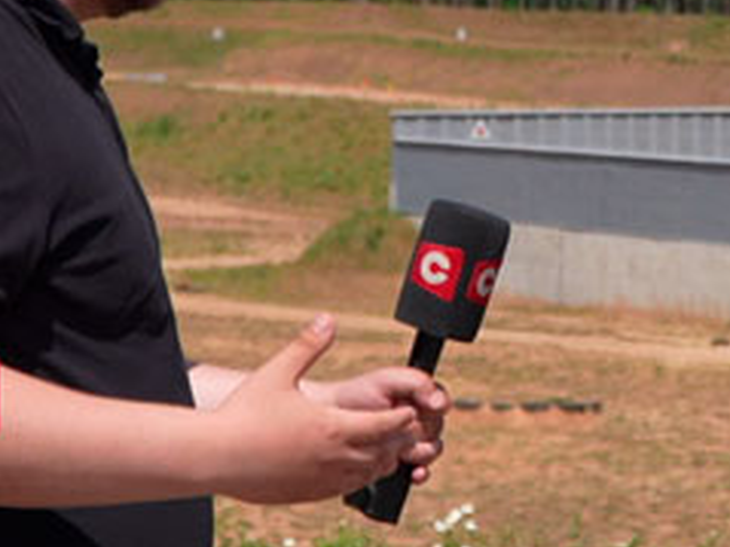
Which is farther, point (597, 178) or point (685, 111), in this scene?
point (685, 111)

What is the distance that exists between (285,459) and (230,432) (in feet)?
0.25

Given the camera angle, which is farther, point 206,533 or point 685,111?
point 685,111

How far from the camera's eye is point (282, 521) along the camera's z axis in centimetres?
1300

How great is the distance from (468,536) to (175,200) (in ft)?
119

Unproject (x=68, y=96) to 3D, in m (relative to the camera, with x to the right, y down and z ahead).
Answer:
(-0.35, -0.21, 2.83)

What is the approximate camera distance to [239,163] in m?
51.4

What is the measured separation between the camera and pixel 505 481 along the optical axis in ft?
51.4

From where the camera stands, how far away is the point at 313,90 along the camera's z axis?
73.5 meters

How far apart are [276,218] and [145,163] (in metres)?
11.0

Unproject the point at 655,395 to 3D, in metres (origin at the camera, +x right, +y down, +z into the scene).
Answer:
(2.57, 1.09, 20.70)

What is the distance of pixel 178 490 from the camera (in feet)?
8.70

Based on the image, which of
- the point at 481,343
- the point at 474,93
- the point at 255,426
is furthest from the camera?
the point at 474,93

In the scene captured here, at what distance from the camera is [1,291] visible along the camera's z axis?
2.66m

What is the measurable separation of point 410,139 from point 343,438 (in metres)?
32.2

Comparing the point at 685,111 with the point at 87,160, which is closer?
the point at 87,160

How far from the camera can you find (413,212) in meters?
34.3

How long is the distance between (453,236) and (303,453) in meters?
0.69

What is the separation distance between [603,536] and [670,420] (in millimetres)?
5817

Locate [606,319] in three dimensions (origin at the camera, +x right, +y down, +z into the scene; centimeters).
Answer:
(304, 59, 2947)

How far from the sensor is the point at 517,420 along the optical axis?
18579 mm

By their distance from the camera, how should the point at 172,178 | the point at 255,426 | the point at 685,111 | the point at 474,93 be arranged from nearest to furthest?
the point at 255,426 → the point at 685,111 → the point at 172,178 → the point at 474,93

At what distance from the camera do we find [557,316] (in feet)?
97.6
